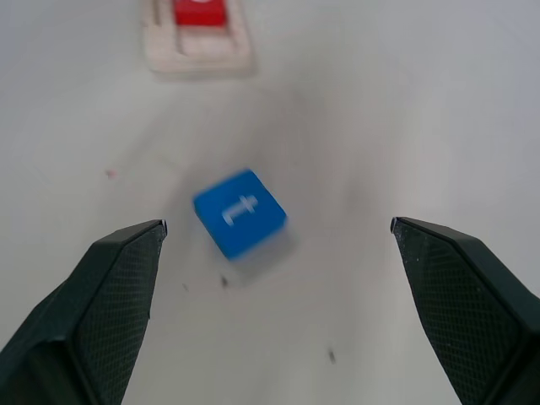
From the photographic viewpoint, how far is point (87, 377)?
0.191ft

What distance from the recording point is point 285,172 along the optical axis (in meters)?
0.173

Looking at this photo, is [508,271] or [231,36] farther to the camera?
[231,36]

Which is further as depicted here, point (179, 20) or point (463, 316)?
point (179, 20)

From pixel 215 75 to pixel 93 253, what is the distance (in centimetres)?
15.1

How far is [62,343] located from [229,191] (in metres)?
0.103

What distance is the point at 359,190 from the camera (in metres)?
0.173

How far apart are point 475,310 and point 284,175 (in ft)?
0.380

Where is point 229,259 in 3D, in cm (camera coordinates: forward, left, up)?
(14.4, 1.5, -2.5)

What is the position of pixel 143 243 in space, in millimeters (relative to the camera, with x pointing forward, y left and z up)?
(87, 32, -11)

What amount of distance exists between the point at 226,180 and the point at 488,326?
0.116 m

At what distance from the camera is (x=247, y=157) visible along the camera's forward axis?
0.174 m

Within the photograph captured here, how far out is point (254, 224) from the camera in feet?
0.481

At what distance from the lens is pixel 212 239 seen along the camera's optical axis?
0.151m

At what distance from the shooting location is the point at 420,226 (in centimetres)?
9.3

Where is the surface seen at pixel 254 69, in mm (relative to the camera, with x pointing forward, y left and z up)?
(203, 7, 81)

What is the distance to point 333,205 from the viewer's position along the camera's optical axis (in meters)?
0.166

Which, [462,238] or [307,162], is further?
[307,162]

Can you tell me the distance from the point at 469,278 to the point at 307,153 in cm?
12.1

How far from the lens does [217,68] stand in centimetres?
19.8

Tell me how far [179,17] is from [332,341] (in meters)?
0.200

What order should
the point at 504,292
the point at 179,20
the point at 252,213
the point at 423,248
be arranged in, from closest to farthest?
1. the point at 504,292
2. the point at 423,248
3. the point at 252,213
4. the point at 179,20

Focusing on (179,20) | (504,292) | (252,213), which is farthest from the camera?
(179,20)
